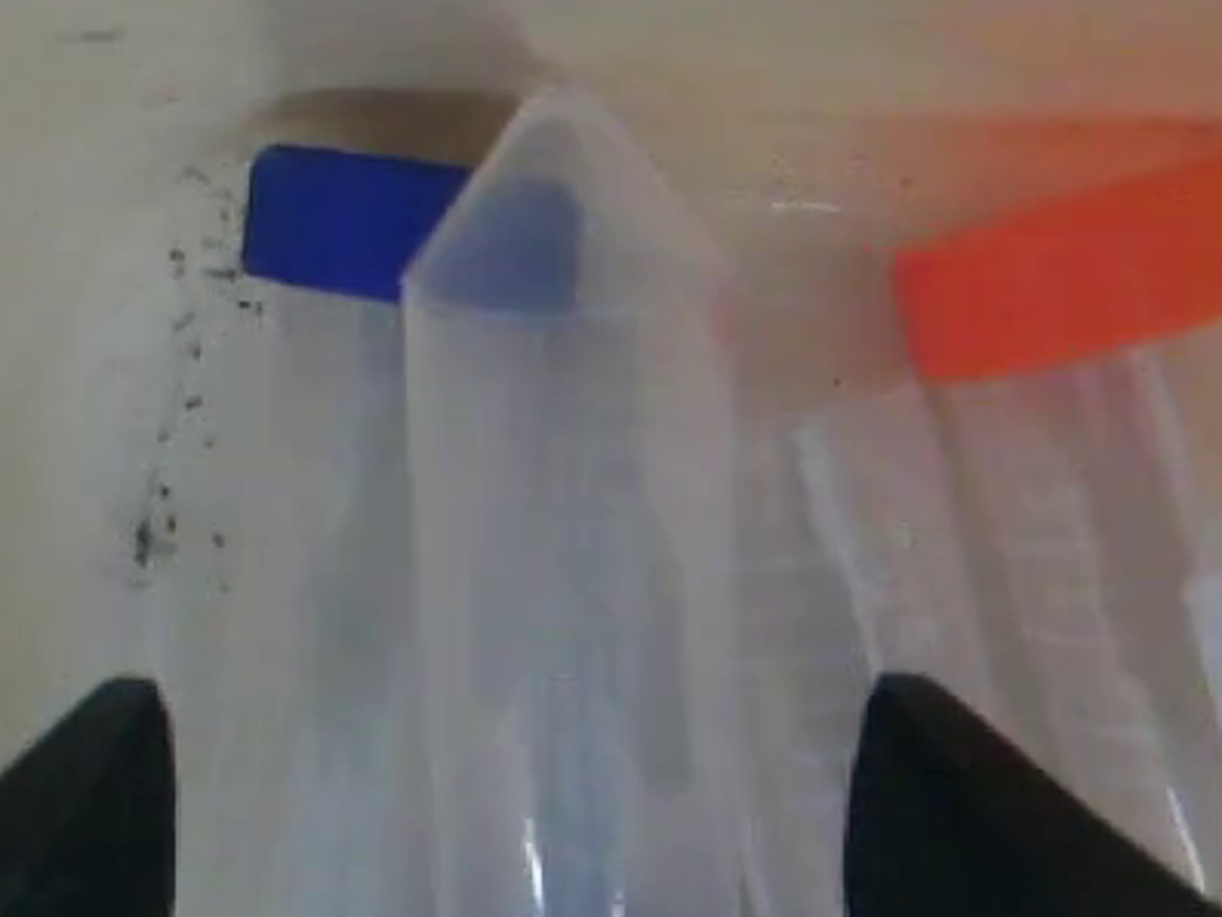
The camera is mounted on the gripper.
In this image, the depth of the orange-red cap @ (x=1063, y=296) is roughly 6 inches.
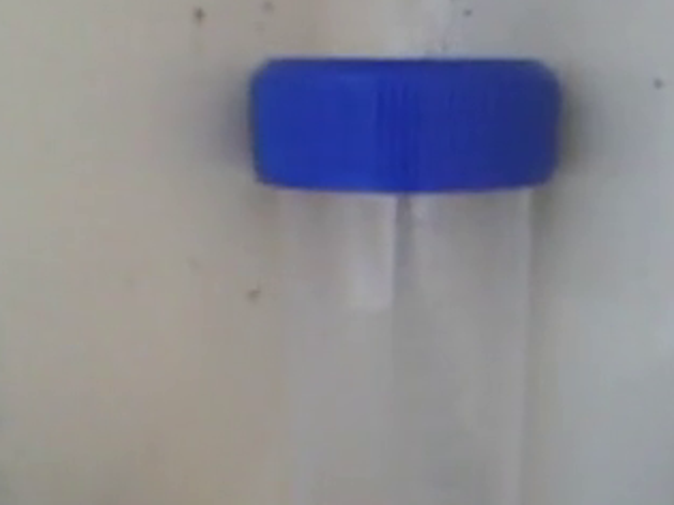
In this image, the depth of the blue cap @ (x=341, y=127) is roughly 4 inches.
